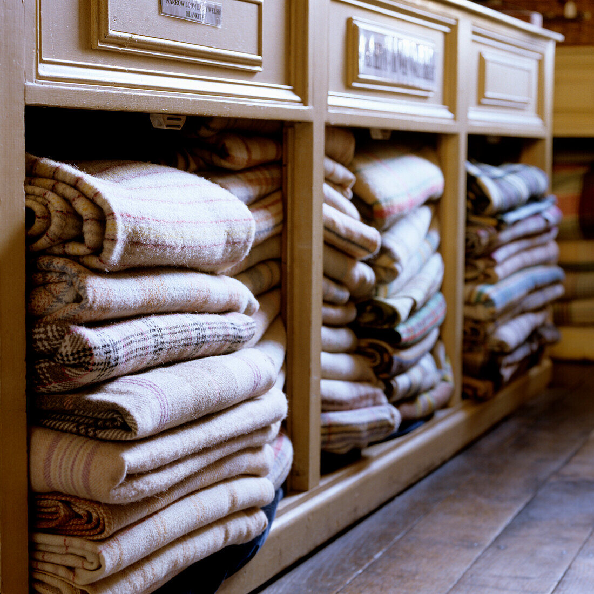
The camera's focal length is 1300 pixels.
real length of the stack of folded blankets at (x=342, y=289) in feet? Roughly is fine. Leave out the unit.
2
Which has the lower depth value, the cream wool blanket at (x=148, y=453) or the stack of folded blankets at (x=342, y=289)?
cream wool blanket
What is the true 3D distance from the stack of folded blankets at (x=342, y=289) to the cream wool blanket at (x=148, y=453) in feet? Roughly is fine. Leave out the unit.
3
